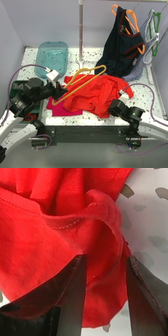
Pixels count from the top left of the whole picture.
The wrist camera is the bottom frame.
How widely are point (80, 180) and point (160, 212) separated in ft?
0.189

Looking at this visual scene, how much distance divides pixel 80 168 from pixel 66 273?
74 millimetres

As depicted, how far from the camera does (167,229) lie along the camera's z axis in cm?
16.8

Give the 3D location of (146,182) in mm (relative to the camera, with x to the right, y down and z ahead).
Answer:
(42, -47, 164)

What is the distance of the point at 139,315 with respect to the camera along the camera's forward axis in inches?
3.51

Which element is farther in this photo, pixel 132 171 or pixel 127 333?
pixel 127 333

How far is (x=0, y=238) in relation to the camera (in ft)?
0.589

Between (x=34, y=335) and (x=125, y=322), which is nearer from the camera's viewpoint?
(x=34, y=335)

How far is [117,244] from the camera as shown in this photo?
0.496 feet

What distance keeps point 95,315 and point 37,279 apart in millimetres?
46

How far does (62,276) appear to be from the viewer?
0.355 feet

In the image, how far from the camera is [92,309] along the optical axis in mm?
174

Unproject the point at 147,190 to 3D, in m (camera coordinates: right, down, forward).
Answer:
(0.043, -0.041, 0.166)

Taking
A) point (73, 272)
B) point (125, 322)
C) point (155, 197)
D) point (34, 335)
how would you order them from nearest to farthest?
point (34, 335), point (73, 272), point (155, 197), point (125, 322)

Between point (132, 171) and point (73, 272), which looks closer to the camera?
point (73, 272)

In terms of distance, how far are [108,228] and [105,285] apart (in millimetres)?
41

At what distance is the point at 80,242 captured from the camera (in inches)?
5.90

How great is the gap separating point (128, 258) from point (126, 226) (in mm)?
50

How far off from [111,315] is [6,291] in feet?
0.238

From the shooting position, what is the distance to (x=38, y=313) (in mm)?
68

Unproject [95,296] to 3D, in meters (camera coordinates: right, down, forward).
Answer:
(0.008, 0.029, 0.172)

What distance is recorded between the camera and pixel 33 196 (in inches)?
6.48

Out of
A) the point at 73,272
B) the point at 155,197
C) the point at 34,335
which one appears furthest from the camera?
the point at 155,197
